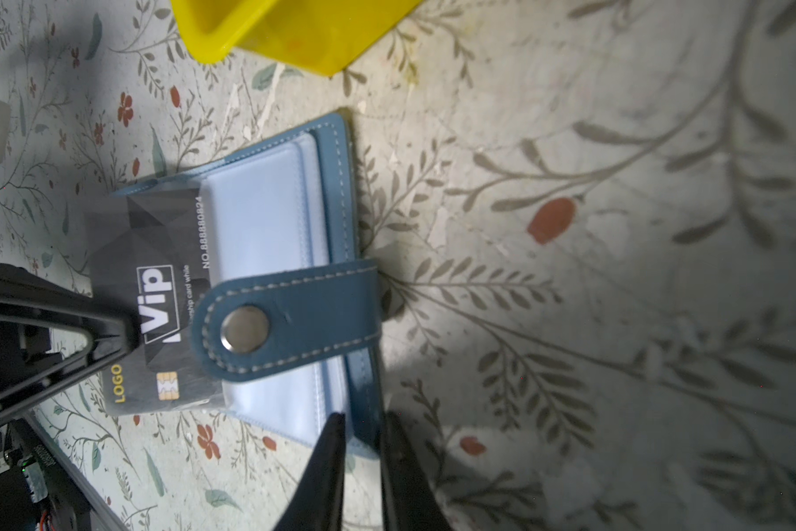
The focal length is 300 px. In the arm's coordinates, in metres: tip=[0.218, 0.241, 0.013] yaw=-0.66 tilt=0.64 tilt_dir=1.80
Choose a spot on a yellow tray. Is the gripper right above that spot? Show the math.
Yellow tray: at (303, 36)
Going straight down, the gripper lands at: (367, 430)
Offset right in the image ≈ -0.002 m
Offset up in the image ≈ 0.100 m
Image right, in the arm's axes = (cos(yaw), sin(yaw)) = (cos(-0.66), sin(-0.66)) = (0.790, -0.613)
Image up, in the arm's axes = (-sin(yaw), cos(yaw)) = (0.613, 0.790)
Move = offset right × image right + offset up × image up = -0.002 × (0.790, -0.613) + 0.100 × (0.613, 0.790) = (0.060, 0.080) m
New position = tip + move = (0.218, 0.241) + (0.060, 0.080) = (0.278, 0.321) m
Distance to move = √(0.060² + 0.080²) = 0.100 m
Lined up (within 0.02 m)? 0.100 ≥ 0.02, so no
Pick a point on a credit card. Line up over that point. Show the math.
Credit card: at (157, 257)
Going straight down, the gripper lands at: (367, 430)
Offset right in the image ≈ -0.091 m
Offset up in the image ≈ 0.049 m
Image right, in the arm's axes = (cos(yaw), sin(yaw)) = (cos(-0.66), sin(-0.66)) = (0.790, -0.613)
Image up, in the arm's axes = (-sin(yaw), cos(yaw)) = (0.613, 0.790)
Move = offset right × image right + offset up × image up = -0.091 × (0.790, -0.613) + 0.049 × (0.613, 0.790) = (-0.042, 0.094) m
New position = tip + move = (0.218, 0.241) + (-0.042, 0.094) = (0.176, 0.335) m
Distance to move = √((-0.042)² + 0.094²) = 0.103 m
Lined up already (within 0.02 m)? 0.103 ≥ 0.02, so no
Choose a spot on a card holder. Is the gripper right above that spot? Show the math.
Card holder: at (340, 185)
Going straight down, the gripper lands at: (367, 430)
Offset right in the image ≈ -0.008 m
Offset up in the image ≈ 0.072 m
Image right, in the arm's axes = (cos(yaw), sin(yaw)) = (cos(-0.66), sin(-0.66)) = (0.790, -0.613)
Image up, in the arm's axes = (-sin(yaw), cos(yaw)) = (0.613, 0.790)
Move = offset right × image right + offset up × image up = -0.008 × (0.790, -0.613) + 0.072 × (0.613, 0.790) = (0.038, 0.062) m
New position = tip + move = (0.218, 0.241) + (0.038, 0.062) = (0.256, 0.303) m
Distance to move = √(0.038² + 0.062²) = 0.073 m
Lined up (within 0.02 m)? 0.073 ≥ 0.02, so no
